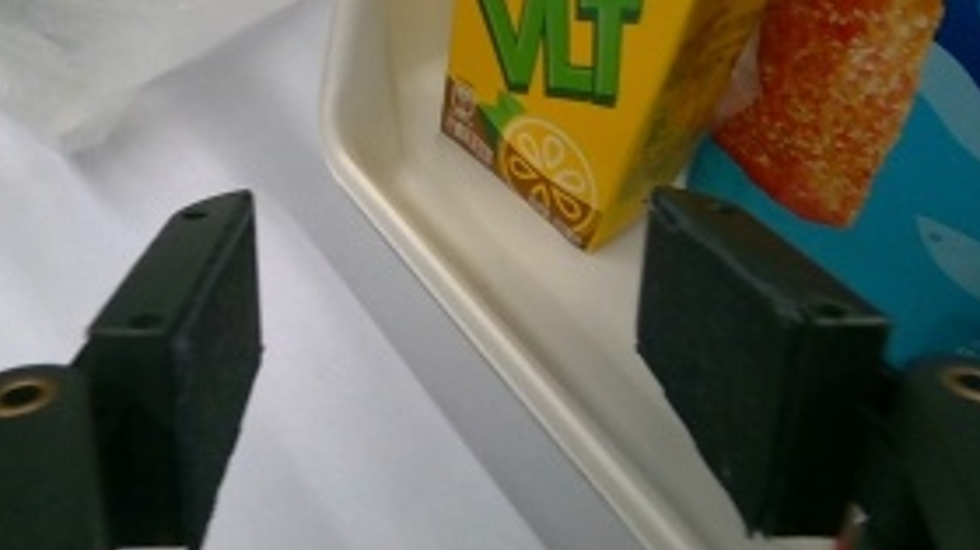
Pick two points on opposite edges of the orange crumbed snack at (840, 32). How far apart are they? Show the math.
Actual span ~ 3.5 cm
Edge pixels: (768, 10), (922, 59)
Span in the image = sqrt((922 - 768)**2 + (59 - 10)**2) = 162 px
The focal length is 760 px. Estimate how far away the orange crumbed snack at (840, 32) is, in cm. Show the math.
Distance = focal length * actual span / span in the image = 760 * 3.5 / 162 = 16.4 cm
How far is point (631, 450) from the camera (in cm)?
18.3
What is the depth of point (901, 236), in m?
0.16
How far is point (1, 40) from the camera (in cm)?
19.3
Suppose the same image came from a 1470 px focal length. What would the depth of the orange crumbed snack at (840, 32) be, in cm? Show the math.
Distance = focal length * actual span / span in the image = 1470 * 3.5 / 162 = 31.8 cm
